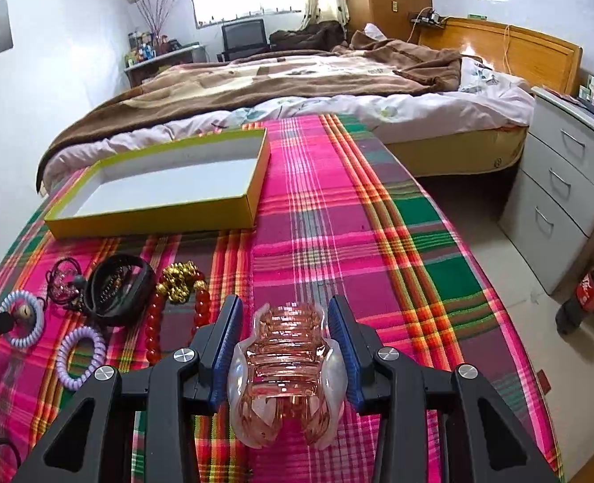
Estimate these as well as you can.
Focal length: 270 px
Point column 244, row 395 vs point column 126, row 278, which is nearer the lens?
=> point column 244, row 395
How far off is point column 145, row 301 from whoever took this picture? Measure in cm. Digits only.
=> 17.7
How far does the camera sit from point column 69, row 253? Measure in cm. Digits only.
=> 22.8
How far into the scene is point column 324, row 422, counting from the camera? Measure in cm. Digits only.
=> 7.6
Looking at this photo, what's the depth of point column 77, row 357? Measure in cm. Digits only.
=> 14.1
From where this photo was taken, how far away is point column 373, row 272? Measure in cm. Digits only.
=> 18.7
